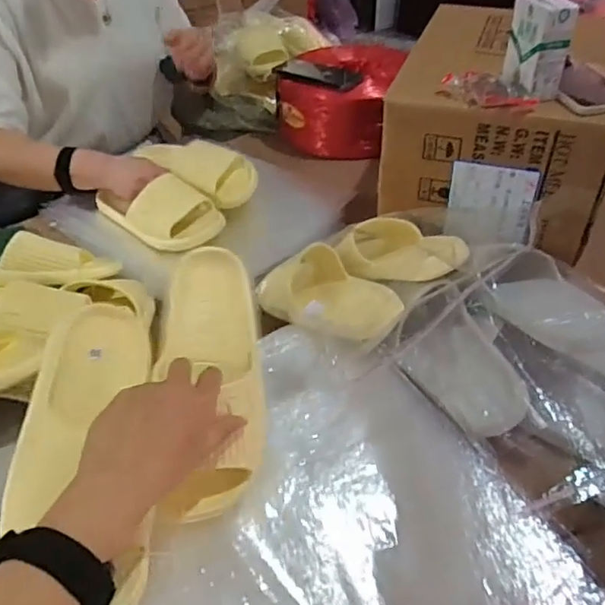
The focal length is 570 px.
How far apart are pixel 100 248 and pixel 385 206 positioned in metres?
0.423

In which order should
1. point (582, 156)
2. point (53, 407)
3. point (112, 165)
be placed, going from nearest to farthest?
point (53, 407) → point (582, 156) → point (112, 165)

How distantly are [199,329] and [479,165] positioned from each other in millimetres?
408

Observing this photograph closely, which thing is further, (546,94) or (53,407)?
(546,94)

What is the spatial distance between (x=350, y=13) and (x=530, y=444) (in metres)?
2.375

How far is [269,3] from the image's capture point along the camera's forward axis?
4.059 ft

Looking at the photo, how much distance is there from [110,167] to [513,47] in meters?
0.576

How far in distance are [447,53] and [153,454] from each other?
632mm

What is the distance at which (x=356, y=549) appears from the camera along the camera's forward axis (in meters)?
0.513

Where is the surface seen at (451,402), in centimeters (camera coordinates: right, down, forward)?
(14.8, 9.9, 56.3)

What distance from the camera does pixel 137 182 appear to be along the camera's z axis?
0.849m

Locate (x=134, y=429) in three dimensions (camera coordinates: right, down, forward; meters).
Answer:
(-0.114, 0.086, 0.396)

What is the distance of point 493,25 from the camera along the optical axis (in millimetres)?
821

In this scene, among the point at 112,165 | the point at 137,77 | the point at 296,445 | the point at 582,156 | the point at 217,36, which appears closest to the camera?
the point at 296,445

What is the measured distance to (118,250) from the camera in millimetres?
840

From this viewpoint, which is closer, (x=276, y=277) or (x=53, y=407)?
(x=53, y=407)

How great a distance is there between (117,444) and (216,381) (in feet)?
0.306

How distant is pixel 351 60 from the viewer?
1.032 metres

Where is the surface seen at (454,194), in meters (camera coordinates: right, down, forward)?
(0.199, -0.141, 0.733)

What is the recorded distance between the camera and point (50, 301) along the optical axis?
2.055 ft

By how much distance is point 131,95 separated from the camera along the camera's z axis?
40.29 inches

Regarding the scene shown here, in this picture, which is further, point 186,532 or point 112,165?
point 112,165

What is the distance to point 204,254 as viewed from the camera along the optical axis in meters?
0.536
